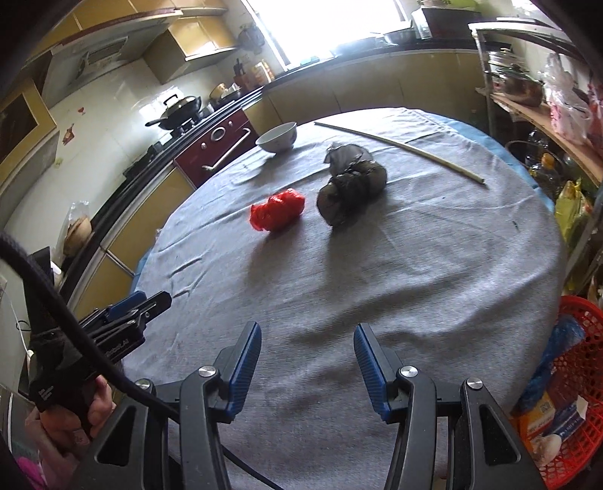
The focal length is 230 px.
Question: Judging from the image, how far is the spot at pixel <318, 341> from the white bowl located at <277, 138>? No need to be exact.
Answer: 48 cm.

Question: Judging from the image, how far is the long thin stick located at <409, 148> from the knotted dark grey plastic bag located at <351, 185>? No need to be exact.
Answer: 18 cm.

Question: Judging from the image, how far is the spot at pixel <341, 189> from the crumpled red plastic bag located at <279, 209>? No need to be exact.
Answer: 10 cm.

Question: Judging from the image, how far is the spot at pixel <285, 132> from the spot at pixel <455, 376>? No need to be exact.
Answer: 56 cm.

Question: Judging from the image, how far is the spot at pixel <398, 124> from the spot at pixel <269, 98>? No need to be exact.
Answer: 126 cm.

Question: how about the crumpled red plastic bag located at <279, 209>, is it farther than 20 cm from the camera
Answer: Yes.

